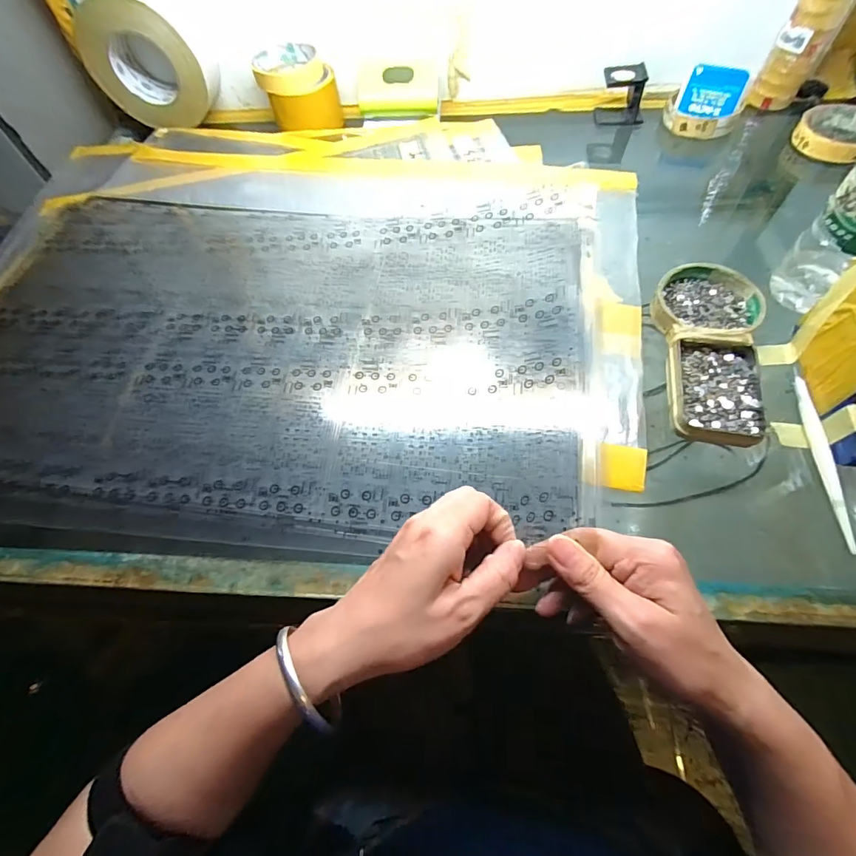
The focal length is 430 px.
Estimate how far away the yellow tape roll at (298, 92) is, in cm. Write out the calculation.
Endpoints: (255, 80), (336, 80)
True size ≈ 10.3 cm
Size in pixels = 336 − 255 = 81 px
Distance = focal length × true size / size in pixels = 430 × 10.3 / 81 = 54.7 cm
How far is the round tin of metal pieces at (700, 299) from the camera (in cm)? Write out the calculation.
Endpoints: (649, 305), (765, 301)
True size ≈ 9.9 cm
Size in pixels = √((765 − 649)² + (305 − 301)²) = 116 px
Distance = focal length × true size / size in pixels = 430 × 9.9 / 116 = 36.7 cm
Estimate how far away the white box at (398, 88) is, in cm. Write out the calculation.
Endpoints: (357, 88), (439, 88)
True size ≈ 10.2 cm
Size in pixels = 439 − 357 = 82 px
Distance = focal length × true size / size in pixels = 430 × 10.2 / 82 = 53.5 cm
